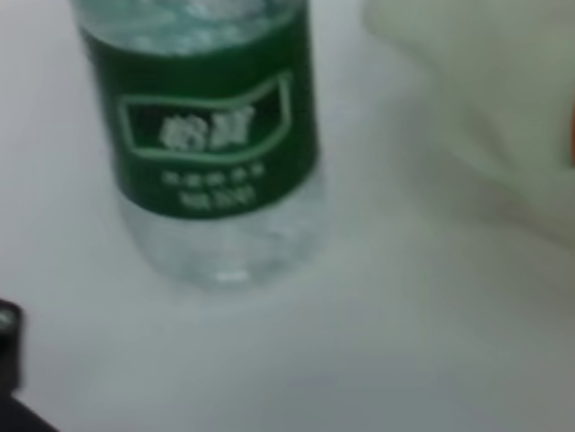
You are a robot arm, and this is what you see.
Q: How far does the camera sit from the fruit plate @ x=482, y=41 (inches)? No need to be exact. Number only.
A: 14
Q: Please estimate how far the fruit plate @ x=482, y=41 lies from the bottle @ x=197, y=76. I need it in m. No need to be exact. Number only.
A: 0.13
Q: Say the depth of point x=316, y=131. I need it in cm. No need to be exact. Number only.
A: 31
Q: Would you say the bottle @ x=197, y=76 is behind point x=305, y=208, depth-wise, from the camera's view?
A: No.
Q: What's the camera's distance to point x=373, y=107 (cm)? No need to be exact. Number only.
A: 38
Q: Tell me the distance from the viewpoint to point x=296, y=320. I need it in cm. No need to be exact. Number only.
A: 31
